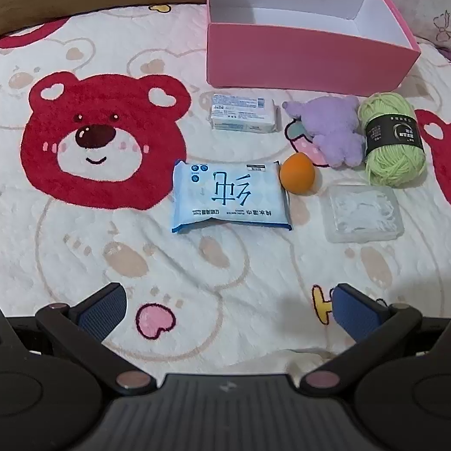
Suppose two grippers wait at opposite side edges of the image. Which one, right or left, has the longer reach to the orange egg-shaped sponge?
left
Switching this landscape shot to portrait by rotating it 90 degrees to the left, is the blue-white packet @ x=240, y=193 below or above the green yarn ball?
below
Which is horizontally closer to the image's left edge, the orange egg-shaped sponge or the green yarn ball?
the orange egg-shaped sponge
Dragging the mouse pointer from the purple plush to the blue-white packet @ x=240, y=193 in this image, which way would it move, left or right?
left
